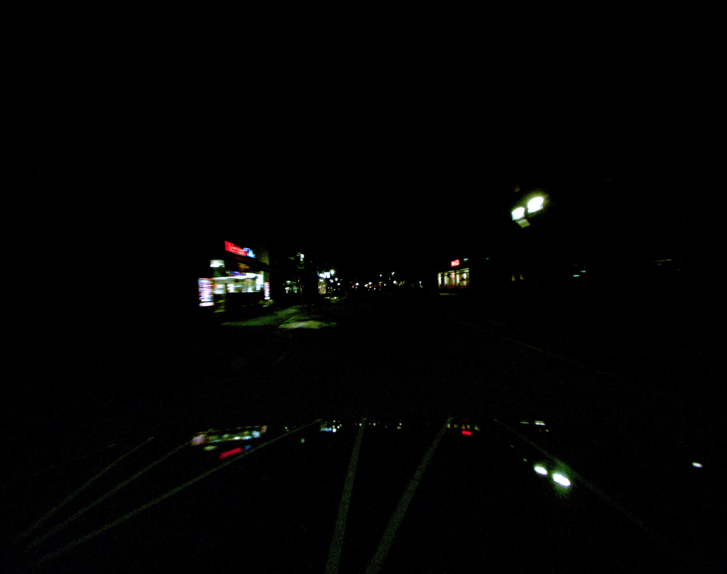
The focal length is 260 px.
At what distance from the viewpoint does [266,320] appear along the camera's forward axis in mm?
13917

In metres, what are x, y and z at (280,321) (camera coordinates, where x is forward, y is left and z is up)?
(13.18, 4.38, -1.62)

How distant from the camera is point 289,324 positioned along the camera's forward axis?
11.9 metres

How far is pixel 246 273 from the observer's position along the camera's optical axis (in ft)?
51.5

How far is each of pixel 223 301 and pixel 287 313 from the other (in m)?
4.94

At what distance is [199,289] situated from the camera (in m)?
11.1

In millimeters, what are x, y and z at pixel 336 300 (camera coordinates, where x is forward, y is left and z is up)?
(24898, 2794, -1047)

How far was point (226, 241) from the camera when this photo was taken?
13.4 meters

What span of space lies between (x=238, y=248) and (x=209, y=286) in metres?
3.65

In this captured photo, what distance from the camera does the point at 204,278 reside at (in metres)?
11.4

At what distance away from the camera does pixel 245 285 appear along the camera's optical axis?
60.7ft

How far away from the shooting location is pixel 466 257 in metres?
15.0

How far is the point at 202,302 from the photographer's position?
11116 millimetres

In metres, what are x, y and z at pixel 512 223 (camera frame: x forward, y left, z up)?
(22.76, -13.12, 5.91)
